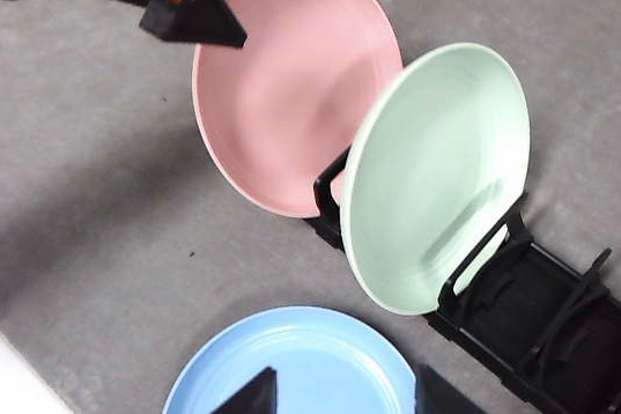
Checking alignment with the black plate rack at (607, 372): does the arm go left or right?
right

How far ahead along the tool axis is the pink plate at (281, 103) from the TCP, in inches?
14.3in

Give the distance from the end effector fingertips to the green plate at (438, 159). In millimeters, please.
312mm

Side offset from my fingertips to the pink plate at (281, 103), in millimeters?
left 53mm

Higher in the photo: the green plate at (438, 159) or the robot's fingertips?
the green plate at (438, 159)

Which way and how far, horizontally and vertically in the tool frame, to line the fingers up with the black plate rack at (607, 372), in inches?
right 8.3in, then down 6.5in

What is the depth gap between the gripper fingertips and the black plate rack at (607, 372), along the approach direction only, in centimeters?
25.2cm

